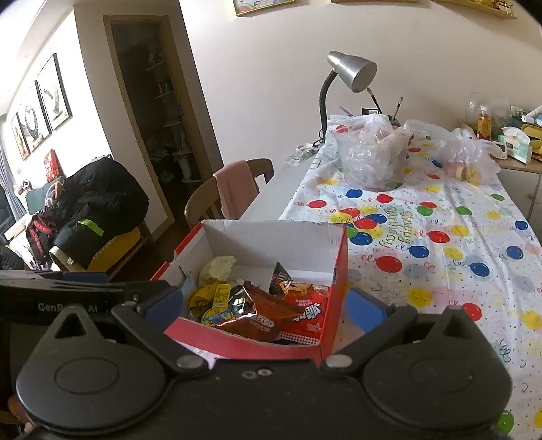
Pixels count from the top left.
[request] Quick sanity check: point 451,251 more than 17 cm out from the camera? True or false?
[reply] true
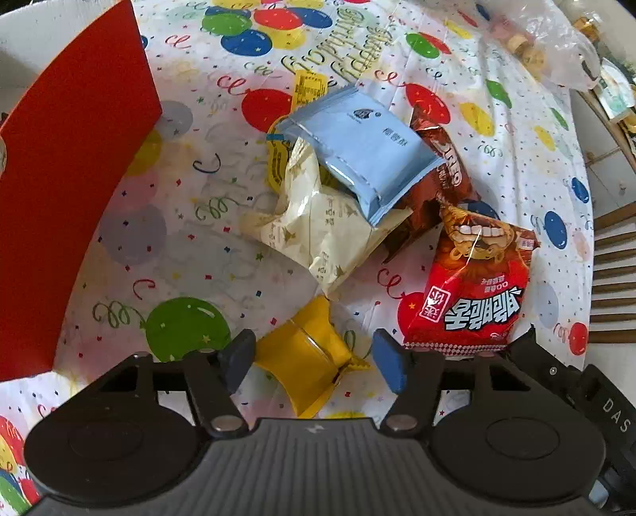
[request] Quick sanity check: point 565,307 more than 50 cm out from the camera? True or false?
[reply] false
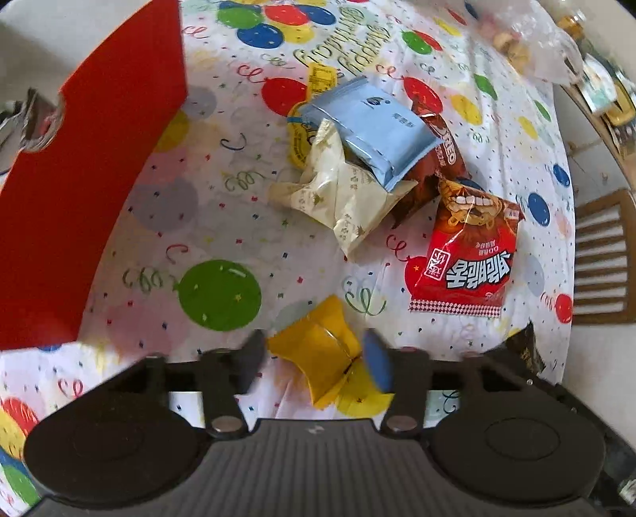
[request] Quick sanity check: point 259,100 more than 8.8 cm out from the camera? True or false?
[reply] true
